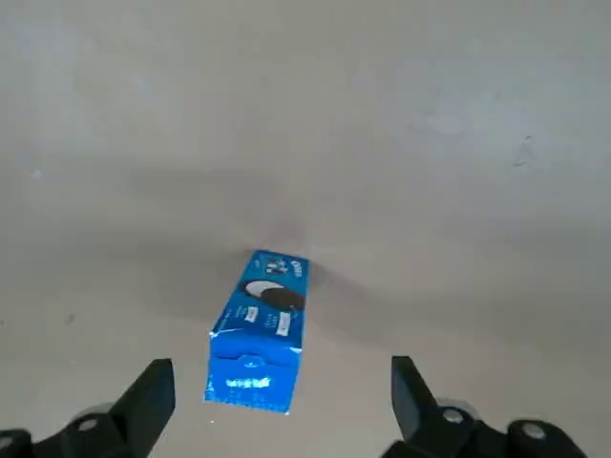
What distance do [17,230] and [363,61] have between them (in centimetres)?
41.9

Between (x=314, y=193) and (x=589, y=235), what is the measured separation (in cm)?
29.3

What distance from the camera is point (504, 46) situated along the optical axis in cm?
34.7

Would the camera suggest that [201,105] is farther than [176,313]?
No

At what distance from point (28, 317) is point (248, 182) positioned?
1.040 feet

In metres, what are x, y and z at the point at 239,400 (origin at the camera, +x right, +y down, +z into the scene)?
(-0.045, 0.114, 0.247)

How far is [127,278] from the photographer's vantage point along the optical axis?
42.1 cm

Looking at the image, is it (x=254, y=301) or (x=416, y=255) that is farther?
(x=416, y=255)

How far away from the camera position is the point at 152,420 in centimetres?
12.1

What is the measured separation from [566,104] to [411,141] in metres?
0.152

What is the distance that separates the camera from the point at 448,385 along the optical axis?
0.435 meters

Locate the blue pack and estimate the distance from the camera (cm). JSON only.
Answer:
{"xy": [259, 329], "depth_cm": 25.0}

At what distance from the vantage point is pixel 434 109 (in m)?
0.364

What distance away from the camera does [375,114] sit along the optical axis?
368mm

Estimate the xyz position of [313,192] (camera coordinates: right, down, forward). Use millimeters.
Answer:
(7, -40, 389)

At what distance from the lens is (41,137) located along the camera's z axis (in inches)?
15.30

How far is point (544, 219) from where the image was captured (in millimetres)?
385

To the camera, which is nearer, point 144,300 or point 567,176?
point 567,176
